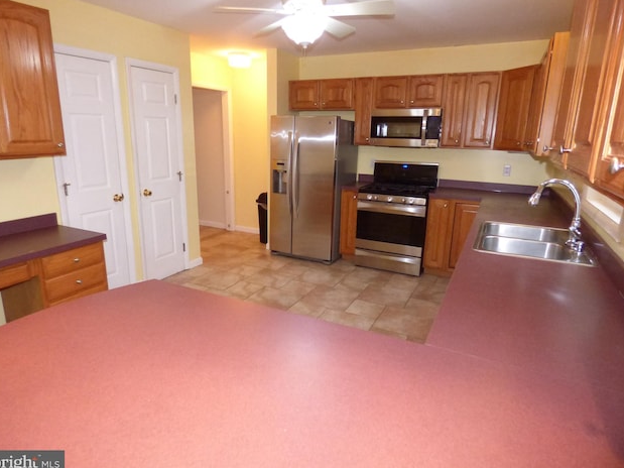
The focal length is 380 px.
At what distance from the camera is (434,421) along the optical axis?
80cm

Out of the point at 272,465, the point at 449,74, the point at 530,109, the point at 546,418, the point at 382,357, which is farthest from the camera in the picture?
the point at 449,74

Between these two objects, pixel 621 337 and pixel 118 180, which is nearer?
pixel 621 337

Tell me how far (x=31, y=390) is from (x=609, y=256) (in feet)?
7.12

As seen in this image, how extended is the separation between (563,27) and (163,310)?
3951mm

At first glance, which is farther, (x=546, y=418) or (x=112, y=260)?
(x=112, y=260)

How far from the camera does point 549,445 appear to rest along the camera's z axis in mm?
749

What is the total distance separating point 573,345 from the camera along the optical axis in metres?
1.14

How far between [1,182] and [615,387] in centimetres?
334

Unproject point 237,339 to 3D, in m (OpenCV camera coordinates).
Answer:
(-0.22, 0.31, 1.11)

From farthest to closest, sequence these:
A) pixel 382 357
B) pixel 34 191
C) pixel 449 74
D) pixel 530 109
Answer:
pixel 449 74 > pixel 530 109 > pixel 34 191 > pixel 382 357

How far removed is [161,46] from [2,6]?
5.34 feet

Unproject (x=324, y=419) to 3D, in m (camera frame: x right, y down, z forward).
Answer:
(0.03, 0.39, 0.81)

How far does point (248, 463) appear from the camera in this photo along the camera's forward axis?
27.5 inches

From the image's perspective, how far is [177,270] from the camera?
4.19 meters

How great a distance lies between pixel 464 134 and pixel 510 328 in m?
3.26

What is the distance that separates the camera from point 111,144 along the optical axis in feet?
10.8

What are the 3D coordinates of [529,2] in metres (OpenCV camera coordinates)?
(1.57, -1.67, 2.78)

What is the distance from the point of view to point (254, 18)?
3.31 meters

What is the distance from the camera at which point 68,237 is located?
8.17ft

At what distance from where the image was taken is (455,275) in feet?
5.56

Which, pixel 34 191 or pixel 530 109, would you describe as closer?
pixel 34 191

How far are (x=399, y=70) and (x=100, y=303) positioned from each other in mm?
4115
